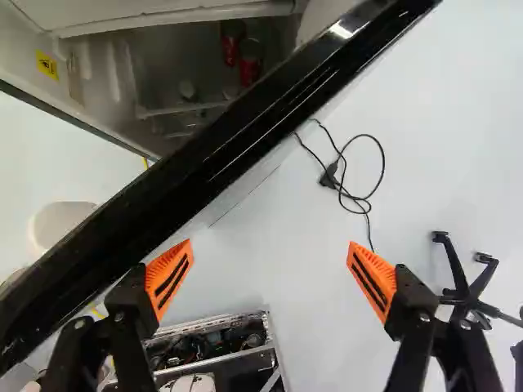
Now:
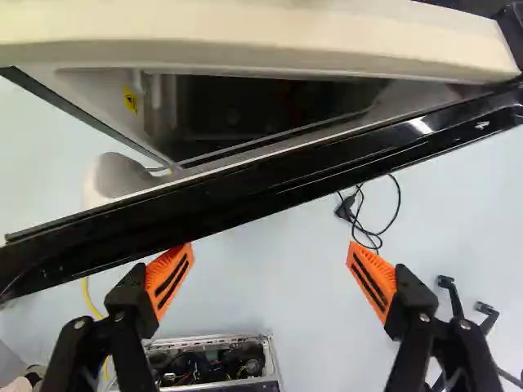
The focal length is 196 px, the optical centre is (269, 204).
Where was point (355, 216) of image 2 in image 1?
[340, 183]
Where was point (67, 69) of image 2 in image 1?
out of view
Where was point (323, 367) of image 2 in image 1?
[327, 335]
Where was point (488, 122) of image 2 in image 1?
[405, 12]
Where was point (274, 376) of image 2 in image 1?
[272, 345]
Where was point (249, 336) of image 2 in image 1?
[249, 313]
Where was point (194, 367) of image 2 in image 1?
[196, 350]
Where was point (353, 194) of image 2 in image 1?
[335, 161]
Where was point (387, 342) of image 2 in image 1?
hidden
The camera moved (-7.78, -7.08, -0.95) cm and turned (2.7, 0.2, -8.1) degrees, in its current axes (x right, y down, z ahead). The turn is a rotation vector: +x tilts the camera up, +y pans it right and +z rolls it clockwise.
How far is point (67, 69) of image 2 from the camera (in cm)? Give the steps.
Same point in image 1: out of view, so can't triangulate
Estimated depth: about 15.3 cm
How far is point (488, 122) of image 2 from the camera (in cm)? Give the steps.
Same point in image 1: (405, 12)
Lens distortion: too large to triangulate
Estimated depth: about 20.1 cm
